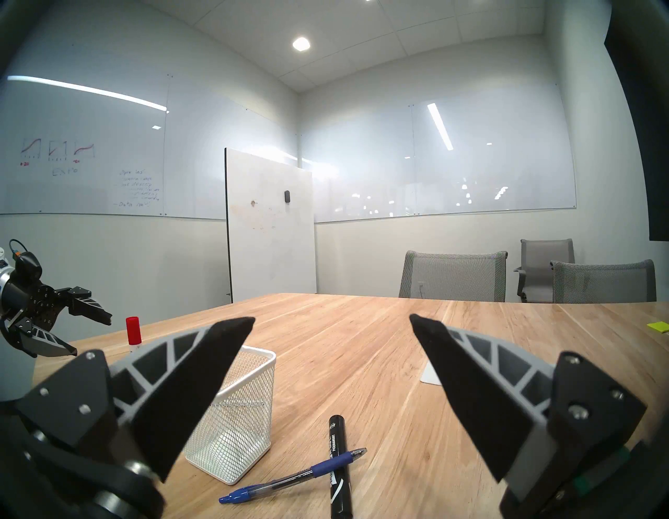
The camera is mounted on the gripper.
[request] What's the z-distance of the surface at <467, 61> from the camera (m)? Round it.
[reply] Around 2.25 m.
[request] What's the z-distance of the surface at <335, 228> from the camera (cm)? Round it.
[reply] Around 315 cm.
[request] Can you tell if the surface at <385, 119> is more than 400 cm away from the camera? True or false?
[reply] False.
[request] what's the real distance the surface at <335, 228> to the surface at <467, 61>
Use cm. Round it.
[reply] Around 231 cm.
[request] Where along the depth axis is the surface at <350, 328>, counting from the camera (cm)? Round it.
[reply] Around 66 cm.
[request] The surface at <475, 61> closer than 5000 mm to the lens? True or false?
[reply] True.
